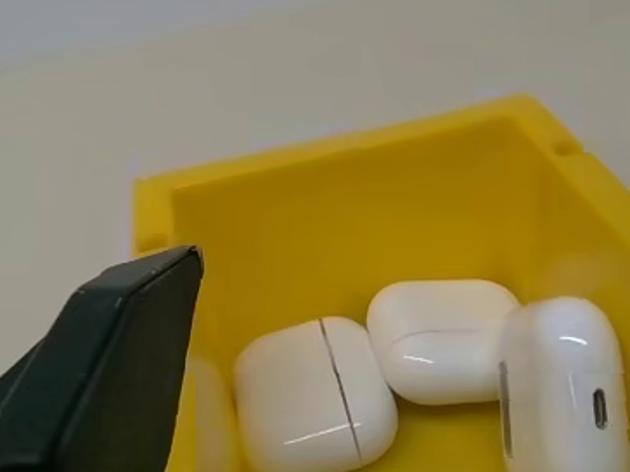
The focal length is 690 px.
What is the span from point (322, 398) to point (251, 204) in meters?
0.057

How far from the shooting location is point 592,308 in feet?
0.522

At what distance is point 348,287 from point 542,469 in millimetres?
81

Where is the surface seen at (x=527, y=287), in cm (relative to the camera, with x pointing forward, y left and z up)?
(20.0, -6.3, -1.5)

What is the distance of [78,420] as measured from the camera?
0.206 ft

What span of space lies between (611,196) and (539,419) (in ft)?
0.182

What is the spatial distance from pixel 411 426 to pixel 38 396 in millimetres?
147

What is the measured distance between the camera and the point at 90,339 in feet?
0.230

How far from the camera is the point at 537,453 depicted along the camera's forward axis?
0.515ft

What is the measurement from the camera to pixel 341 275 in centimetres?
21.0

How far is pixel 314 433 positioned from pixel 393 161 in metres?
0.078

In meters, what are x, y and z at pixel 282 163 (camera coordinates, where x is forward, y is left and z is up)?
(0.186, 0.008, 0.020)

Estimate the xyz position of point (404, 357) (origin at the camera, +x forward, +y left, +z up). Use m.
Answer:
(0.187, -0.025, -0.033)

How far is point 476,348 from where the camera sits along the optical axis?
0.182 m

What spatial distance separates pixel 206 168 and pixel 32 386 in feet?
0.413

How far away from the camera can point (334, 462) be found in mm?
181

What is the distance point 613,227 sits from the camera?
0.148m

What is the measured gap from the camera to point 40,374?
0.067 metres
